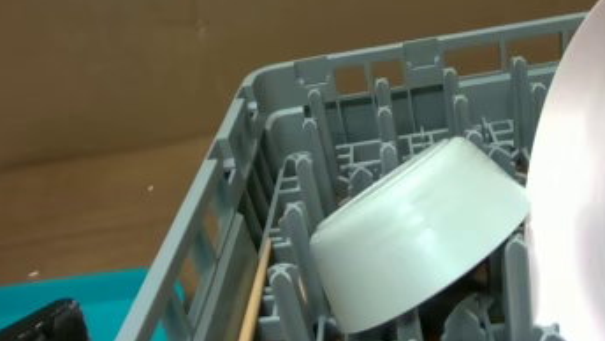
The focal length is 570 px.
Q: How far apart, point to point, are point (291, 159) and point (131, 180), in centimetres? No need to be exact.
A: Point (291, 159) and point (131, 180) sit about 19 centimetres from each other.
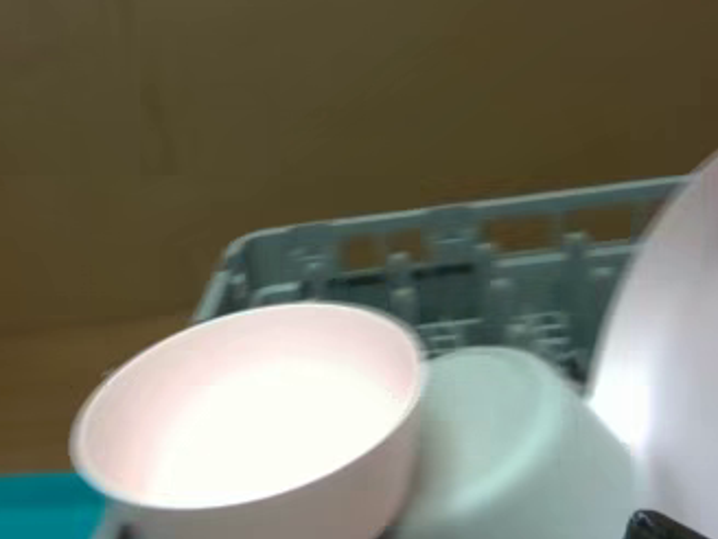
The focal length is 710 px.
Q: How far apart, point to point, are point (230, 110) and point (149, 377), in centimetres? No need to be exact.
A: Point (230, 110) and point (149, 377) sit about 35 centimetres from each other.
